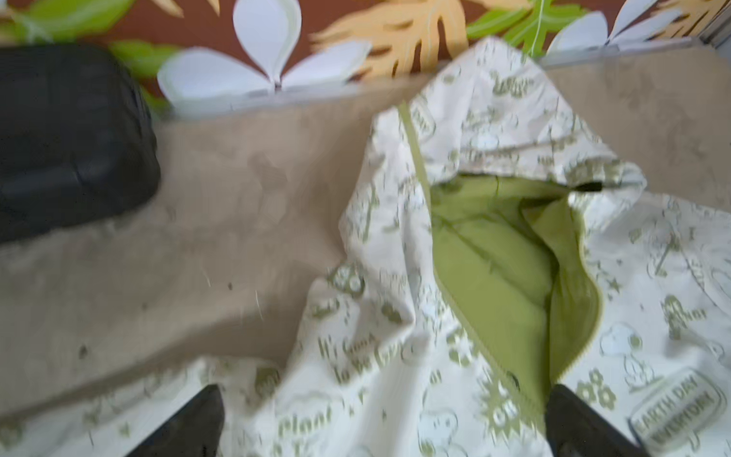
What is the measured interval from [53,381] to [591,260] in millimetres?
459

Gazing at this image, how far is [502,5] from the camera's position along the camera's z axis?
14.67 inches

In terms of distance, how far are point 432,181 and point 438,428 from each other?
19.2cm

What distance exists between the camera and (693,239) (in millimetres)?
332

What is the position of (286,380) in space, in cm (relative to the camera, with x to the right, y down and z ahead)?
(-5.2, 9.4, 22.2)

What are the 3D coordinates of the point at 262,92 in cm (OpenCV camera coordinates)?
(-12.0, -15.0, 38.7)

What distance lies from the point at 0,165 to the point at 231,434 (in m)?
0.23

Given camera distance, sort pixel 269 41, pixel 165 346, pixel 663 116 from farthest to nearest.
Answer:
pixel 663 116 > pixel 269 41 > pixel 165 346

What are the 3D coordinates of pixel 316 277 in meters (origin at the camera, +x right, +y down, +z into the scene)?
(-0.042, 0.040, 0.290)

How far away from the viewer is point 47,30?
0.918ft

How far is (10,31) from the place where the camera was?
273 mm

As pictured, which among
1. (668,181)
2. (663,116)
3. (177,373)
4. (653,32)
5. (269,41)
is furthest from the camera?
(653,32)

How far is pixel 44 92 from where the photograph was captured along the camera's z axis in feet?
0.84

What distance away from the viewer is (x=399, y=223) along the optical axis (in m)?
0.26

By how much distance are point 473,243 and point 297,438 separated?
0.21 m

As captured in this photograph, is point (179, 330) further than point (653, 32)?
No

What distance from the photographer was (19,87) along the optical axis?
0.840 ft

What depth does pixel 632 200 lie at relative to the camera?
0.940 ft

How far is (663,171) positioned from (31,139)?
0.61 metres

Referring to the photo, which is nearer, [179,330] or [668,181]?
[179,330]

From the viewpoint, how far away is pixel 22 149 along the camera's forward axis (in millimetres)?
238

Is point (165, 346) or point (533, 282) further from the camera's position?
point (533, 282)

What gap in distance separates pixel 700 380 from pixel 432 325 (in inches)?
9.31
